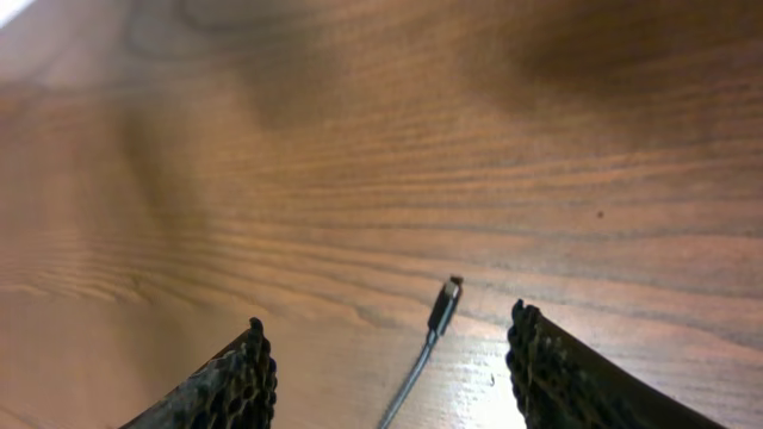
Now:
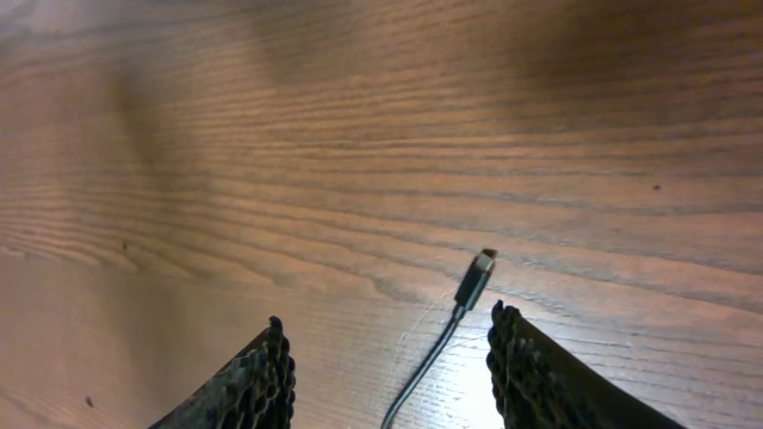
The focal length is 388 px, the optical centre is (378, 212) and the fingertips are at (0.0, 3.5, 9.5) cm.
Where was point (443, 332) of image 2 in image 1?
[419, 356]
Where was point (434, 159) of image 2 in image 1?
[402, 195]
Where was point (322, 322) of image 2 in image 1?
[313, 349]
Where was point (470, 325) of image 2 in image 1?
[444, 349]
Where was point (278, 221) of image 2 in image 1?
[269, 255]
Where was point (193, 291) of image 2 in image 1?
[198, 323]
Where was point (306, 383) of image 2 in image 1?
[303, 408]
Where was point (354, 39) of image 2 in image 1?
[326, 87]
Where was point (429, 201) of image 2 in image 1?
[401, 234]
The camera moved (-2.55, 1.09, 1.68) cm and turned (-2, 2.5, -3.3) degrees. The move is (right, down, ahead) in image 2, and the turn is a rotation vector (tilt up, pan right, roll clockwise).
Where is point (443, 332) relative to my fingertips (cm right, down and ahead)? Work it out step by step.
In image 1: (419, 356)
Lens distortion: small
With the camera's turn undone = (419, 356) rotated by (2, -2.5, 3.3) degrees = (394, 342)
Shift in x = 394 − 443 = -49 px
Pixels from centre = 394 − 378 = 16 px
Depth = (focal length × move right − pixels from centre × move ahead) / shift = (388 × (-2.55) − 16 × 1.68) / (-49) = (-989.4 − 26.88) / (-49) = -1016.28 / (-49) = 20.7 cm
Right of the camera = (x − centre x) × depth / focal length = (443 − 378) × 20.7 / 388 = 3.5 cm
Down from the camera = (y − centre y) × depth / focal length = (332 − 212) × 20.7 / 388 = 6.4 cm
From the fingertips = (right, down, depth) − fingertips = (3.5, 6.4, 20.7) − (0.0, 3.5, 9.5) = (3.5, 2.9, 11.2) cm
Is that point where the fingertips would close? no
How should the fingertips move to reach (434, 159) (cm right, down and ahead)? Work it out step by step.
In image 1: (402, 195)
Lens distortion: small
With the camera's turn undone = (402, 195) rotated by (2, -2.5, 3.3) degrees = (386, 182)
Shift in x = 386 − 434 = -48 px
Pixels from centre = 386 − 378 = 8 px
Depth = (focal length × move right − pixels from centre × move ahead) / shift = (388 × (-2.55) − 8 × 1.68) / (-48) = (-989.4 − 13.44) / (-48) = -1002.84 / (-48) = 20.9 cm
Right of the camera = (x − centre x) × depth / focal length = (434 − 378) × 20.9 / 388 = 3.0 cm
Down from the camera = (y − centre y) × depth / focal length = (159 − 212) × 20.9 / 388 = -2.9 cm
From the fingertips = (right, down, depth) − fingertips = (3.0, -2.9, 20.9) − (0.0, 3.5, 9.5) = (3.0, -6.4, 11.4) cm
Is that point where the fingertips would close? no
